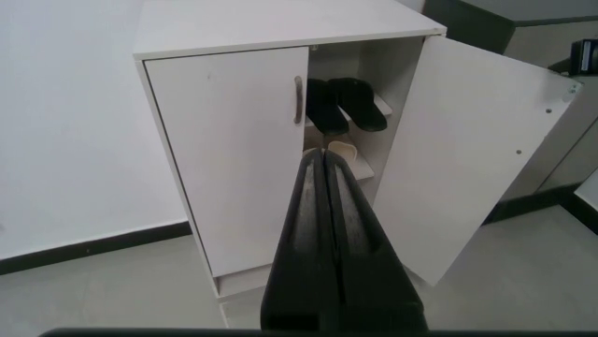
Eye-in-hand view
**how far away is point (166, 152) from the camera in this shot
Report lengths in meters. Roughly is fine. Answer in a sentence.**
In camera coordinates, point (166, 152) has a depth of 0.49 m.

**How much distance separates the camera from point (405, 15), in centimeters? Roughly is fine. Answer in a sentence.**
The range from the camera to point (405, 15) is 55 cm.

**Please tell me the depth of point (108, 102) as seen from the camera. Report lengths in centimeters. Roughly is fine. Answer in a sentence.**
Point (108, 102) has a depth from the camera of 69 cm.

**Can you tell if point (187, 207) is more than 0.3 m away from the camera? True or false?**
true

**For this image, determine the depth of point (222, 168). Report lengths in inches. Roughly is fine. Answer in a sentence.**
From where the picture was taken, point (222, 168) is about 22 in away.

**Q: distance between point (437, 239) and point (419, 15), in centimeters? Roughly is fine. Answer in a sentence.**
The distance from point (437, 239) to point (419, 15) is 50 cm.

